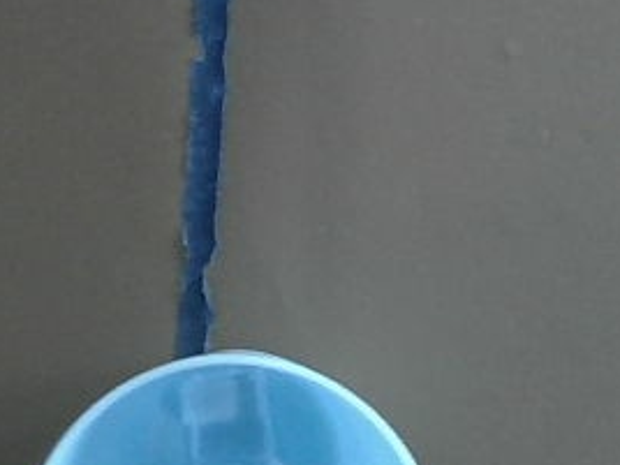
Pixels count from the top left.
Prompt: does pixel 382,274 exceed 0.4 metres in distance from the camera
Response: No

Prompt: Please determine how far apart pixel 542,89 and pixel 382,274 are. Answer in m. Tell me briefly.
Response: The distance of pixel 542,89 from pixel 382,274 is about 0.065 metres.

Prompt: Tell me the distance between the camera and pixel 345,114. Answer in m. Tell me briefly.
Response: Pixel 345,114 appears at a camera distance of 0.282 metres.

Prompt: Could you estimate how far pixel 139,345 is from the camera, in m? Answer in a sentence.
Response: From the viewpoint of this photo, pixel 139,345 is 0.282 metres away.

